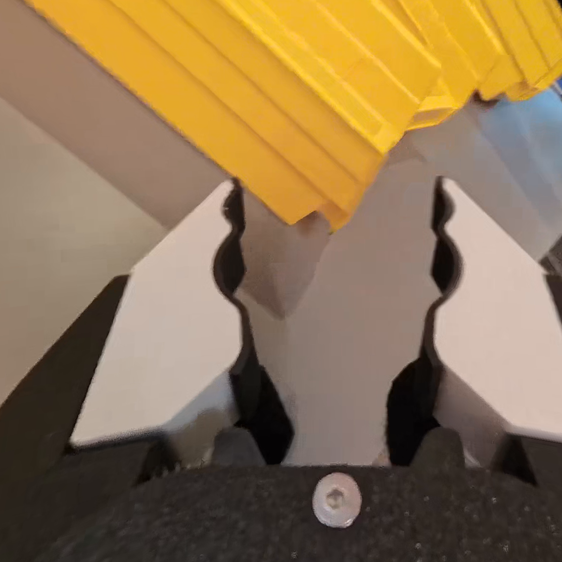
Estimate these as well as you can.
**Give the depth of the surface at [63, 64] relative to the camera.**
around 227 mm

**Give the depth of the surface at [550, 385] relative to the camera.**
around 64 mm

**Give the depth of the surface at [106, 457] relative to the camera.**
around 67 mm

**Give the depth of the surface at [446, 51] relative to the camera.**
around 294 mm

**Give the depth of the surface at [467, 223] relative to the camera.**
around 101 mm

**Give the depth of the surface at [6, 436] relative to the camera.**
around 72 mm

